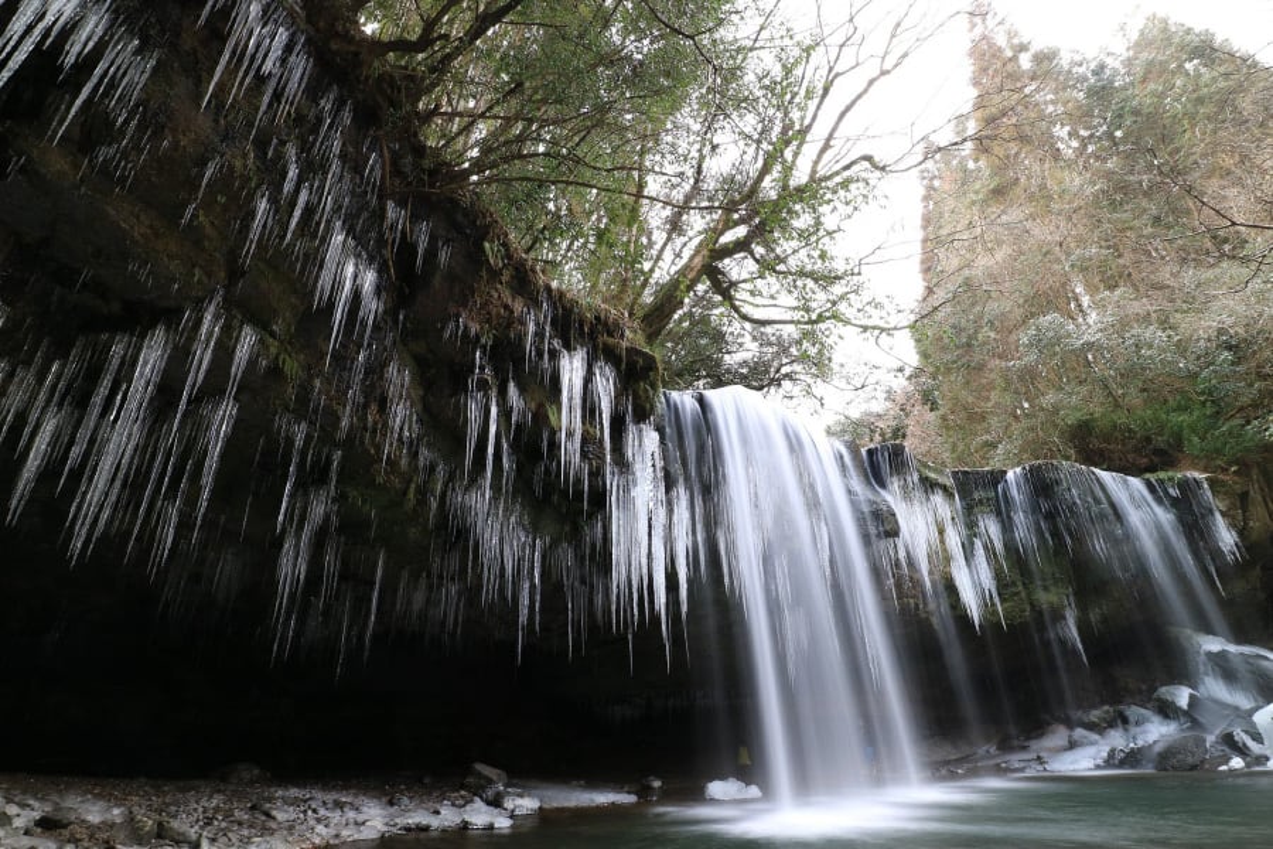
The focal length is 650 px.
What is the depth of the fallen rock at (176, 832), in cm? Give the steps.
Opposite edges: (155, 824), (202, 840)
Real span: about 36.3 cm
Span in pixels = sqrt((202 - 155)^2 + (840 - 824)^2) = 50 px
Distance = focal length * real span / span in pixels = 650 * 36.3 / 50 = 471.9 cm
